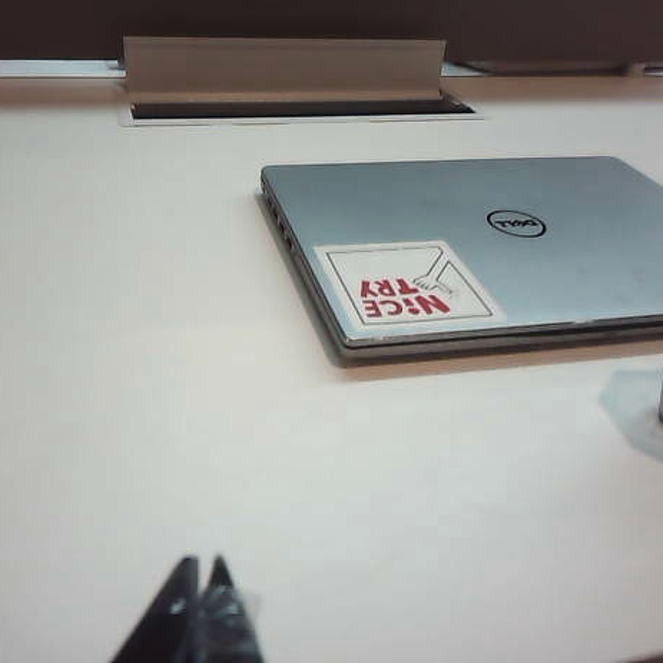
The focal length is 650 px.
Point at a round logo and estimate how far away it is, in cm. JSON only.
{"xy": [510, 222], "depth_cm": 46.0}
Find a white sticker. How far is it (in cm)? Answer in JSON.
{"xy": [387, 282], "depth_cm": 38.5}
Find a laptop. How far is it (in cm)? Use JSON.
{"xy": [424, 258], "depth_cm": 41.2}
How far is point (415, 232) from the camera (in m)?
0.438
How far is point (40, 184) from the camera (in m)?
0.507
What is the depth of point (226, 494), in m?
0.278
